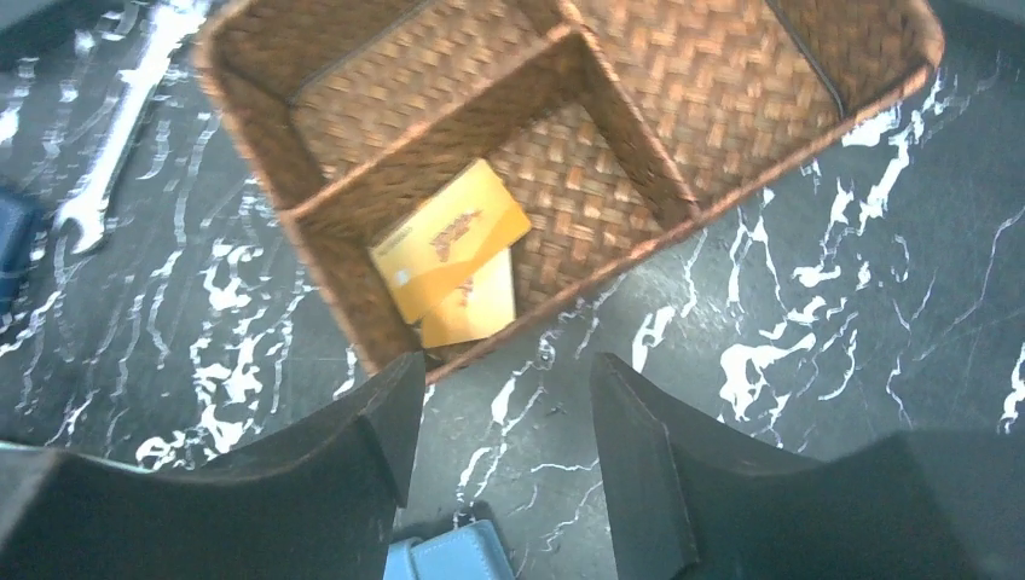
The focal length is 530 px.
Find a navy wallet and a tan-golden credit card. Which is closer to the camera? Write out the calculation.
Navy wallet: at (19, 210), depth ≈ 32.0 cm
Tan-golden credit card: at (468, 222), depth ≈ 27.9 cm
Depths: 27.9 < 32.0
Answer: tan-golden credit card
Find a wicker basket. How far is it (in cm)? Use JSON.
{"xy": [421, 90], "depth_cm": 29.9}
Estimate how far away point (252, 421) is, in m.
0.316
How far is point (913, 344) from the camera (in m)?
0.267
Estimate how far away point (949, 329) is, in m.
0.264
